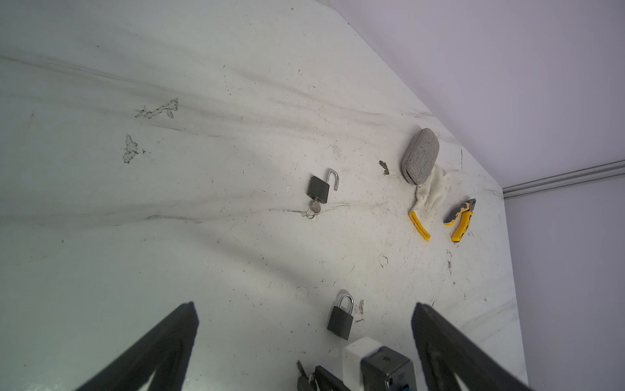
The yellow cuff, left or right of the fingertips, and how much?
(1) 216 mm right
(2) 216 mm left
(1)

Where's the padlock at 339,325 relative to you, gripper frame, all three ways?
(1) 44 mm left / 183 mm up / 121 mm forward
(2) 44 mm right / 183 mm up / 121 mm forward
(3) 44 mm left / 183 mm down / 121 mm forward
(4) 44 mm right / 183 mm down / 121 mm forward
(4)

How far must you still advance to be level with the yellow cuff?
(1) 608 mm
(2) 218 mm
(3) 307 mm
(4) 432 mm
(3)

